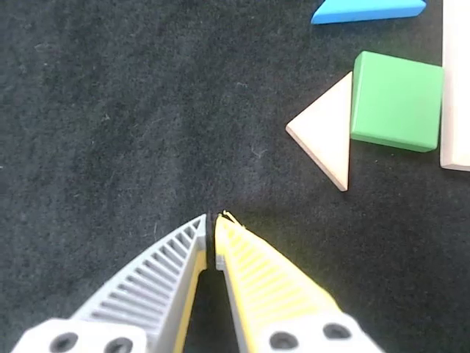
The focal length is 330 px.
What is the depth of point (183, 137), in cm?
14.0
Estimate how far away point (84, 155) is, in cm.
13.8
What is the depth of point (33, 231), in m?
0.136
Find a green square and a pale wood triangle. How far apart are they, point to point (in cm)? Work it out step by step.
Green square: at (396, 101), depth ≈ 13.6 cm
Pale wood triangle: at (326, 132), depth ≈ 13.8 cm
Gap across the image ≈ 3.0 cm
Depth gap = 13.8 - 13.6 = 0.2 cm
Distance = √(gap across the image² + depth gap²) = √(3.0² + 0.2²) = 3.0 cm
